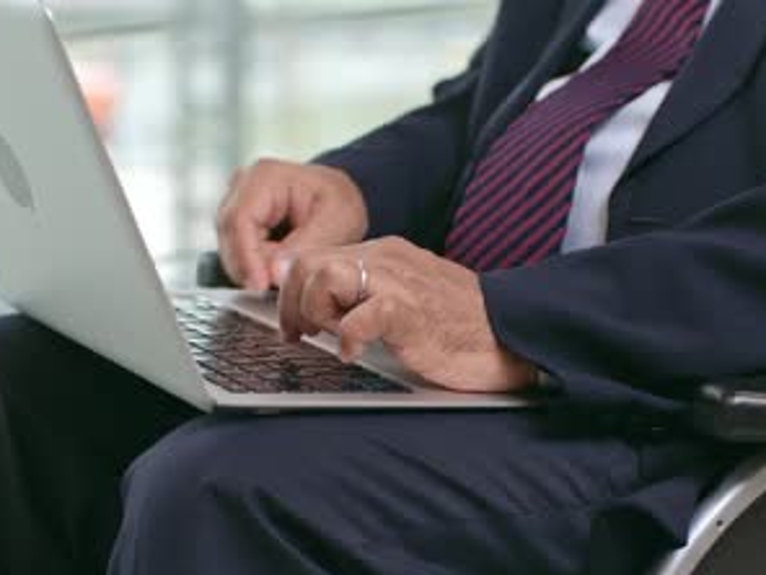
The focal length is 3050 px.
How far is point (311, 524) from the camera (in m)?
1.750
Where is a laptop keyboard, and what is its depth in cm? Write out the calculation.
Position in the image: (265, 356)
Edge pixels: (179, 325), (404, 392)
Apparent span = √((404 - 179)² + (392 - 325)²) = 235 px
Real span ≈ 14.7 cm
Depth = focal length · real span / apparent span = 3050 · 14.7 / 235 = 190.8 cm
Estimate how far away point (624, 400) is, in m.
1.827
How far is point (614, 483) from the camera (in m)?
1.836
